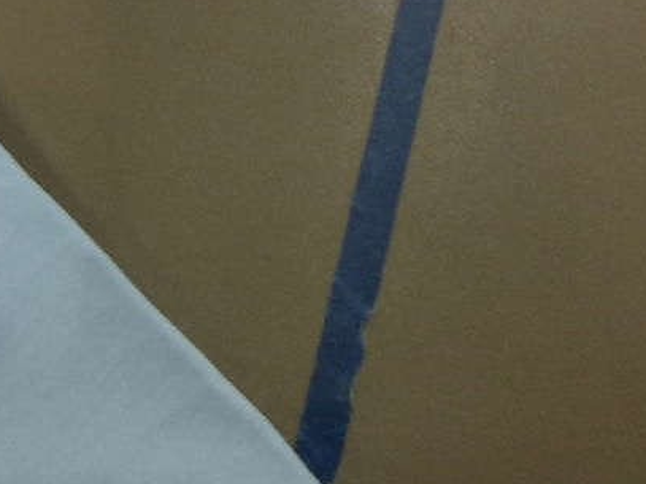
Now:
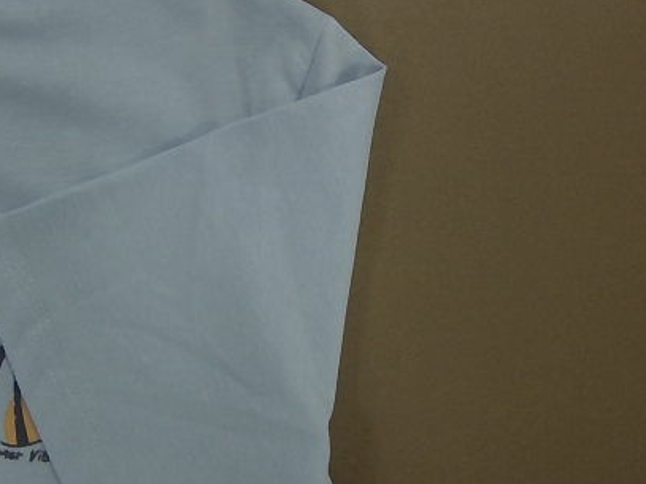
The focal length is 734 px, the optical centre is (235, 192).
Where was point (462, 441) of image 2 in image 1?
out of view
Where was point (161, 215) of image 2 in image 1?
out of view
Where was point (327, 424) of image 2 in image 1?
out of view
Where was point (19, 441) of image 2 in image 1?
out of view
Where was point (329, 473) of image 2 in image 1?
out of view
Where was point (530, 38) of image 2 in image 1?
out of view
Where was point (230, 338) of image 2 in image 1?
out of view
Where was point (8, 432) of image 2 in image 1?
out of view
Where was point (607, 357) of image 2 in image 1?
out of view
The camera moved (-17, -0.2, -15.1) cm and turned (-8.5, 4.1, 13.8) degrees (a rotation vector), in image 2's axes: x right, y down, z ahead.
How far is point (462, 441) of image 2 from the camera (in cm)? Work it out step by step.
Match in image 1: out of view, so can't triangulate
Depth ≈ 31.0 cm
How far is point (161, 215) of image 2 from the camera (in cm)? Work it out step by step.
Match in image 1: out of view, so can't triangulate
Depth ≈ 31.0 cm
